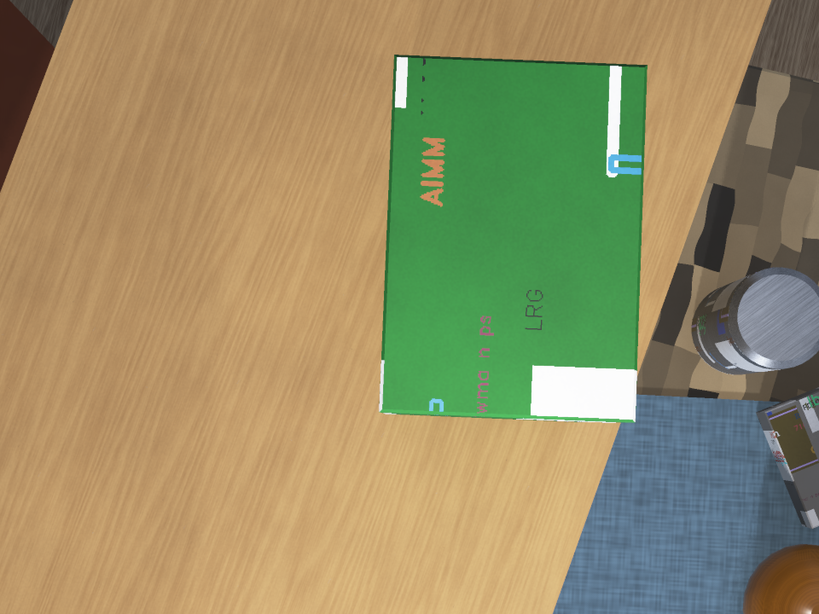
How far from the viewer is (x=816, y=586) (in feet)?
3.341

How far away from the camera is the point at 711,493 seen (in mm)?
1085

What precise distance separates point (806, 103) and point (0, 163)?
0.803 m

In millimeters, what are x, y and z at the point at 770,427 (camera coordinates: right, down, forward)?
(207, 69, 1060)

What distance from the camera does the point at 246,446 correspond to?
2.074 feet

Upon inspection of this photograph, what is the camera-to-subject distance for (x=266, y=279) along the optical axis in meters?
0.636

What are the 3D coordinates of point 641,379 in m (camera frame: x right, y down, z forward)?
(0.137, 0.043, 1.091)

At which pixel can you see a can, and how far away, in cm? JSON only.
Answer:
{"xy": [758, 322], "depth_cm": 95.9}

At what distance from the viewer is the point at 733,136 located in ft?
3.610

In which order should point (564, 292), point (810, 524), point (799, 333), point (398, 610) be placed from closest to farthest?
point (564, 292) → point (398, 610) → point (799, 333) → point (810, 524)

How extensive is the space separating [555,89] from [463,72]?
0.024 metres

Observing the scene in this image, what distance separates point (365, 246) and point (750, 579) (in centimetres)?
49.5

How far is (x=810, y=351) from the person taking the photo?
3.147 feet

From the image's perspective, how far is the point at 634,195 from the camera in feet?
1.548

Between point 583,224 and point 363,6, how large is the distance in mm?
199

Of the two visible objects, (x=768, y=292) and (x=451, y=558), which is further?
(x=768, y=292)

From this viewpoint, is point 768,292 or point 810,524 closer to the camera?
point 768,292

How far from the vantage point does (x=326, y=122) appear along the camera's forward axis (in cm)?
63.9
